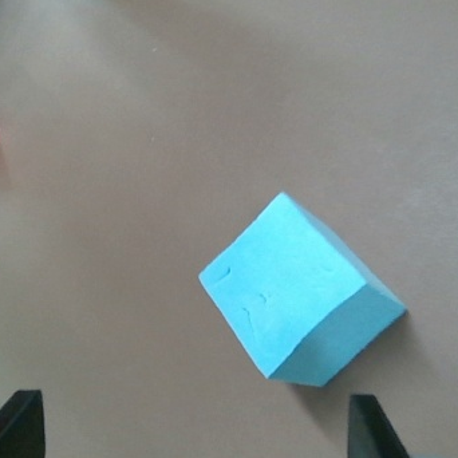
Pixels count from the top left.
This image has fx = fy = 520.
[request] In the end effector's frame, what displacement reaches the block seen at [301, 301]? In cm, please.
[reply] The fingertips need to go 3.8 centimeters right, 1.9 centimeters up and 4.9 centimeters forward.
